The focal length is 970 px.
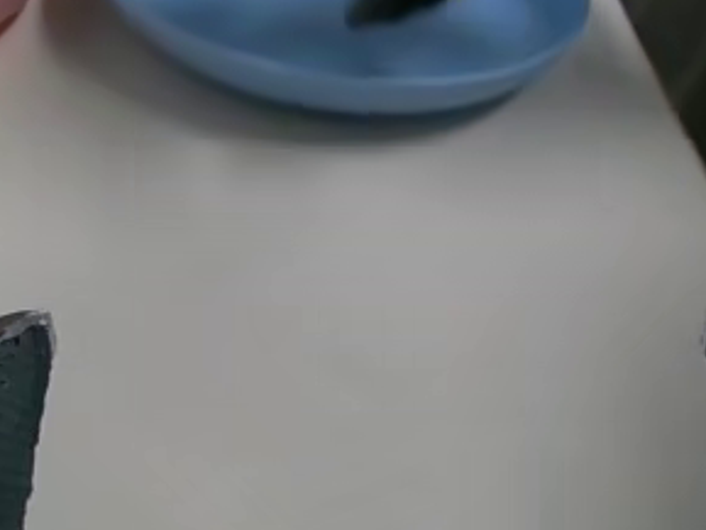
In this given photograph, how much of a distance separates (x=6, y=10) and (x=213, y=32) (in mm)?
74

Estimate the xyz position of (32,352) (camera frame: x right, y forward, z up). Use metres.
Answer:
(-0.032, 0.095, -0.009)

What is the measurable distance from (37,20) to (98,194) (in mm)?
103

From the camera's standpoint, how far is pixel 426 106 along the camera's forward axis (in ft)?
1.062

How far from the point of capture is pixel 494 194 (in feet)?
1.027

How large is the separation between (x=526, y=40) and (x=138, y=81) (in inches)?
6.03

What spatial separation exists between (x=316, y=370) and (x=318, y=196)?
0.233ft

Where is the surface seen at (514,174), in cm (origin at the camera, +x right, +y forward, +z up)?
(5.3, 32.3, 3.0)

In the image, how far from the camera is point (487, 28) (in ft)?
1.292

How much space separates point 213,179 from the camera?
11.59 inches

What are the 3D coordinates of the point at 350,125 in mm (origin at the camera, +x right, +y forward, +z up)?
(-1, 326, 47)

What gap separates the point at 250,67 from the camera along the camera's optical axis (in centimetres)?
30.9

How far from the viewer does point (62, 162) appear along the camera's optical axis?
11.40 inches

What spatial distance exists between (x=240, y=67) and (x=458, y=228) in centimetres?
8.7

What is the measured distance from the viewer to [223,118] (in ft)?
1.043

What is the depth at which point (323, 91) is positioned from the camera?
0.311 meters

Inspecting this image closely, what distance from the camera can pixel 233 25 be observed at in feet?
1.174

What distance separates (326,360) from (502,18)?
0.695ft
